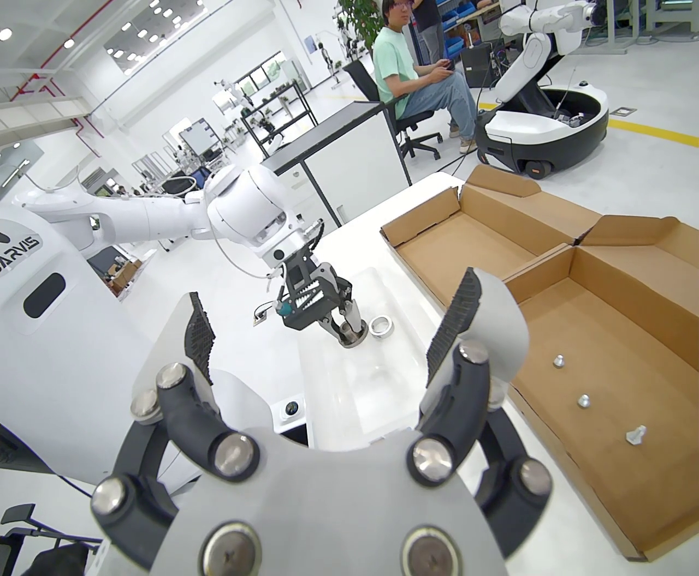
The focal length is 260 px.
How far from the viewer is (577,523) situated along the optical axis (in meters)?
0.238

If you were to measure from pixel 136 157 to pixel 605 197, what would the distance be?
702.4cm

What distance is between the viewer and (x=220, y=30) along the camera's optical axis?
443.9 cm

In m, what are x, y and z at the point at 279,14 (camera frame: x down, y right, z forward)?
(-4.648, -0.966, 4.363)

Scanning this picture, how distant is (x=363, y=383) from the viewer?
0.475 meters

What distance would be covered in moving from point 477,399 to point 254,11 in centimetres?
660.3

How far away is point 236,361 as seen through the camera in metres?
1.756

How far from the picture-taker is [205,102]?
495.5cm

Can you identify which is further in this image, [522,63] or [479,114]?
[479,114]

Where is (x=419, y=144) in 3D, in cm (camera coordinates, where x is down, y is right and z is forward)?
(-124.2, 77.7, 239.4)

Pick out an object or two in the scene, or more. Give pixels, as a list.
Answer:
- shiny metal ring [383,331]

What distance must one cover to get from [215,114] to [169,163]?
4.389 ft

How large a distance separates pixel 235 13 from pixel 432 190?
19.704 ft

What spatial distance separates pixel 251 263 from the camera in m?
2.690

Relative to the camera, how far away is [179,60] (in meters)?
4.562

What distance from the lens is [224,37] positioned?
4.505m

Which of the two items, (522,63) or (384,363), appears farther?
(522,63)

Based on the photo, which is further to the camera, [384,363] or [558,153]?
[558,153]
